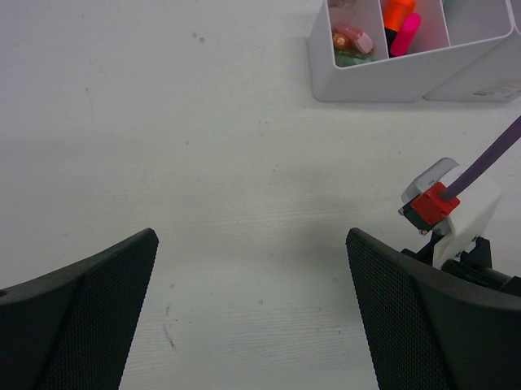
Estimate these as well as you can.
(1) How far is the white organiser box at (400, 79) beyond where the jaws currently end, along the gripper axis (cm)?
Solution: 24.4
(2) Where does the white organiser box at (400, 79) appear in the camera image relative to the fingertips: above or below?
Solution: above
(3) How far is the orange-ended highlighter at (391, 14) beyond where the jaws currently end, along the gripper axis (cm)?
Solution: 29.7
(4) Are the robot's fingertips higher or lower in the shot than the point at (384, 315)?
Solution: higher
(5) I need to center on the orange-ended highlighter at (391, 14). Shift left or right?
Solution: right
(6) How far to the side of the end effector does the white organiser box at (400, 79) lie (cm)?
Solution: right by 15.8
